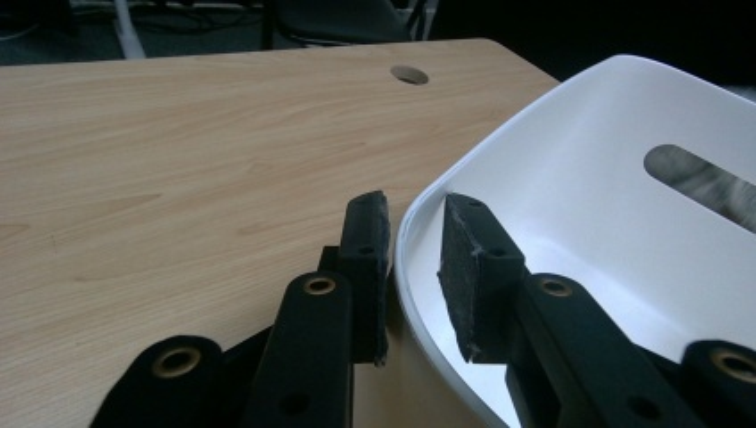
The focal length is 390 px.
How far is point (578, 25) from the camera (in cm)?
96.6
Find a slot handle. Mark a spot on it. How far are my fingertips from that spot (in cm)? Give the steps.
Where the fingertips would meet: at (411, 240), depth ≈ 11.4 cm
Slot handle: at (705, 179), depth ≈ 22.8 cm
Ahead = object depth - fingertip depth = 22.8 - 11.4 = 11.4 cm
Right of the fingertips ≈ 18.5 cm
Down from the fingertips ≈ -2.9 cm
Total distance = sqrt(ahead^2 + right^2 + down^2) = sqrt(11.4^2 + 18.5^2 + (-2.9)^2) = 21.9 cm
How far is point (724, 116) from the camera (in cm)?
21.0
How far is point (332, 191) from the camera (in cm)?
30.6
